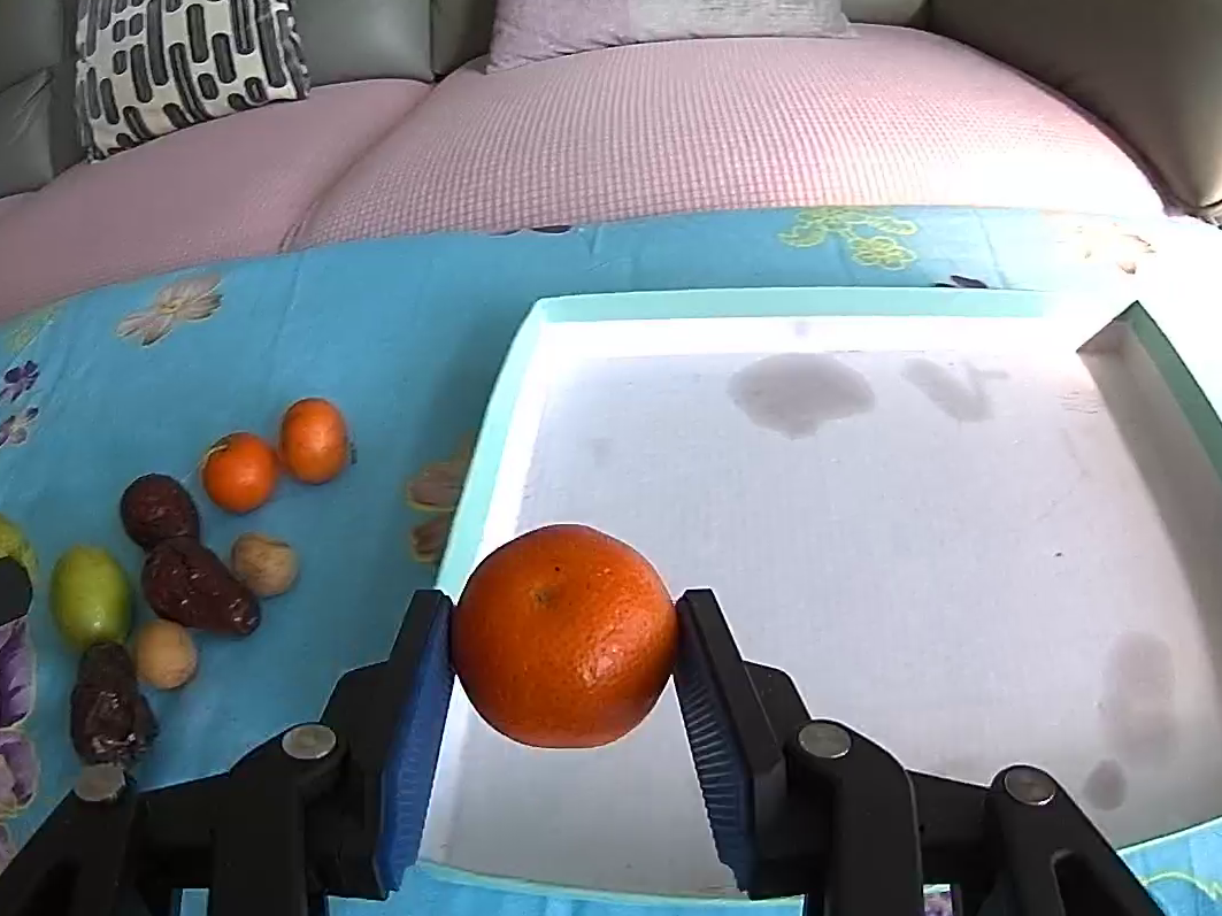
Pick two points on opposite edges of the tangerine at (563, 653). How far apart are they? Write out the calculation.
True size ≈ 3.7 cm
Edge pixels: (563, 524), (563, 747)
Apparent size = 747 - 524 = 223 px
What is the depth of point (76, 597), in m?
0.227
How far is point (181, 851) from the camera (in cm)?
6.2
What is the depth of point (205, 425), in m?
0.335
